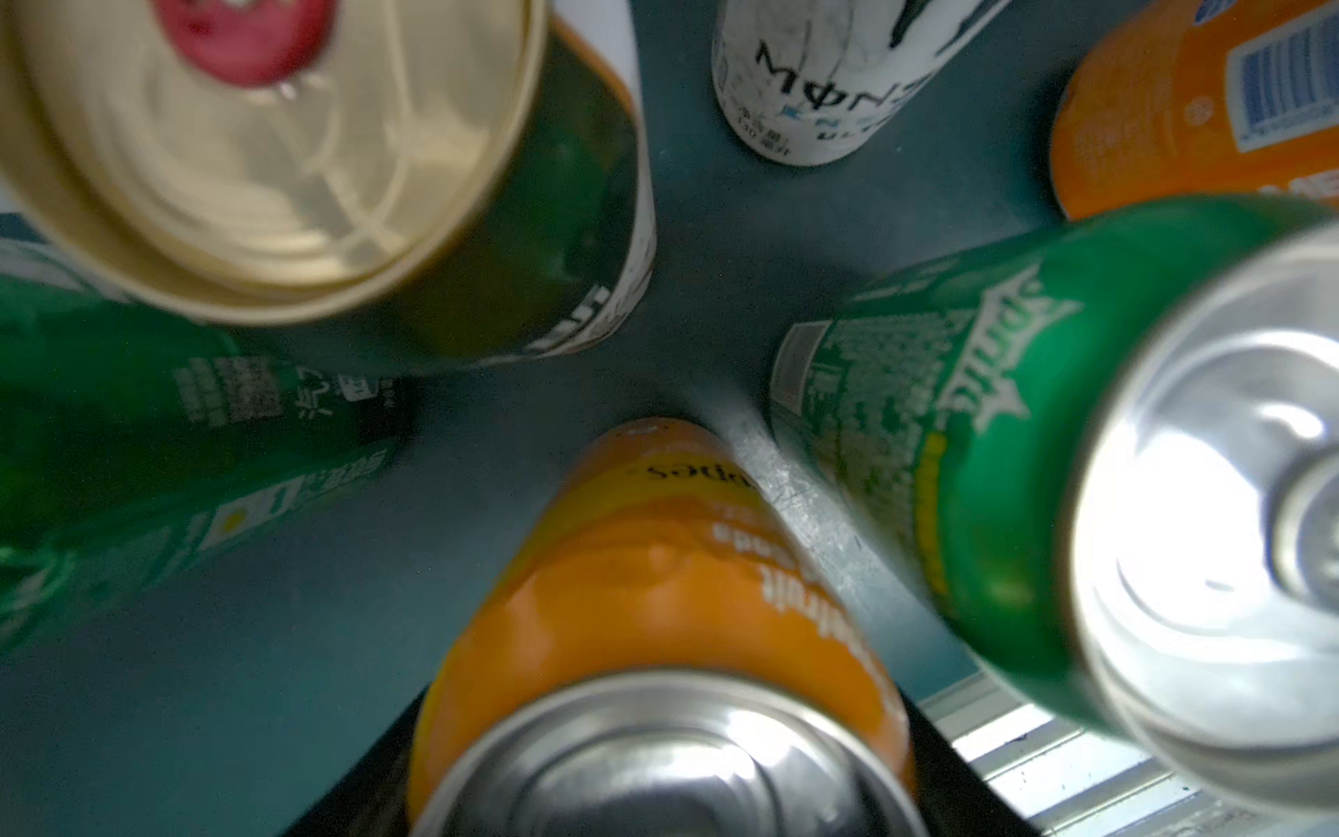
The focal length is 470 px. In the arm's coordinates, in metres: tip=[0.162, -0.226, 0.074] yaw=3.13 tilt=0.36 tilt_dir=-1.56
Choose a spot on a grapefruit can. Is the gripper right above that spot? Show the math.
Grapefruit can: at (653, 579)
Going straight down, the gripper lands at: (664, 537)
Gap right in the picture ≈ 0.000 m
Gap up in the picture ≈ 0.035 m (measured in the arm's xy plane; from this camera angle, the point appears below the landing spot)
Picture right, in the arm's axes = (cos(yaw), sin(yaw)) = (cos(3.13), sin(3.13)) = (-1.000, 0.012)
Picture up, in the arm's axes = (-sin(yaw), cos(yaw)) = (-0.012, -1.000)
Move = gap right × picture right + gap up × picture up = 0.000 × (-1.000, 0.012) + 0.035 × (-0.012, -1.000) = (0.000, -0.035) m
Goal = tip + move = (0.162, -0.226) + (0.000, -0.035) = (0.162, -0.261) m
Distance to move = √(0.000² + (-0.035)²) = 0.035 m
Lined up (within 0.02 m)? 0.035 ≥ 0.02, so no
